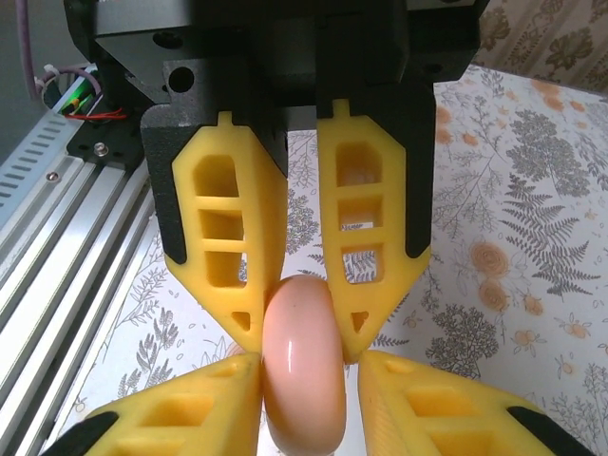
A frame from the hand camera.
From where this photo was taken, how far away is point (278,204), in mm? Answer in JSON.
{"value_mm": 112}

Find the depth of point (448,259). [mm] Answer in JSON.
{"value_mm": 365}

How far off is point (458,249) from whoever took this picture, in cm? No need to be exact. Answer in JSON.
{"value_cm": 37}

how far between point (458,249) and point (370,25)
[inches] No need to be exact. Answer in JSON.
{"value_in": 13}

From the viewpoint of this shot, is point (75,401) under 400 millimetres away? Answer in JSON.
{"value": true}

